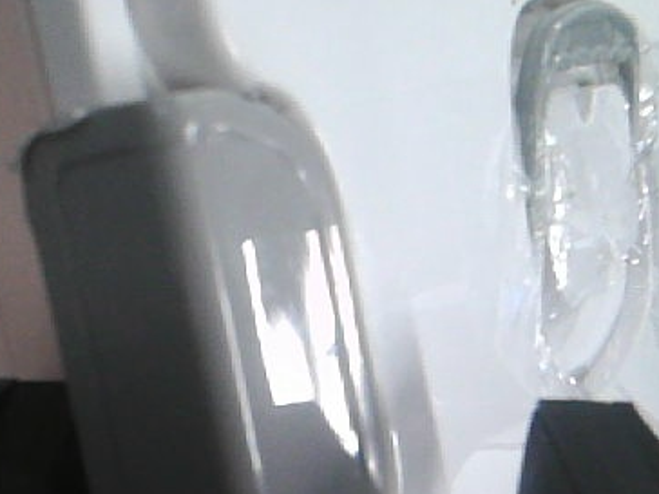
From the camera, how far is the spot at pixel [254, 297]? Give it in cm.
Approximately 8.9 cm
Camera-to-spot at pixel [299, 312] range? Give it in cm.
Approximately 9.5 cm
What's the depth to the spot at pixel [245, 24]? Give it in cm.
Approximately 10.9 cm
How far from the camera would you say the spot at pixel [114, 57] is? Give it in cm.
Approximately 9.6 cm
